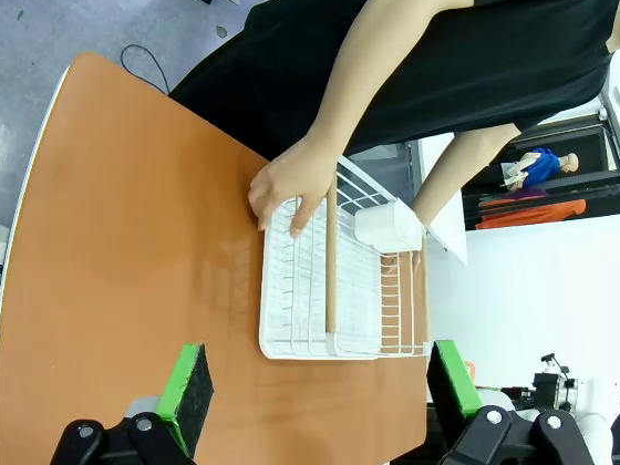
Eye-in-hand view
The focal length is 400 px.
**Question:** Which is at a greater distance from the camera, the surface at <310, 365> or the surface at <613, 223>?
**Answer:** The surface at <613, 223>.

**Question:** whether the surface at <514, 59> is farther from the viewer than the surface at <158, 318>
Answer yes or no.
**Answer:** Yes.

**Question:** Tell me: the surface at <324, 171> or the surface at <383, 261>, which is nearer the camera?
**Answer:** The surface at <324, 171>.

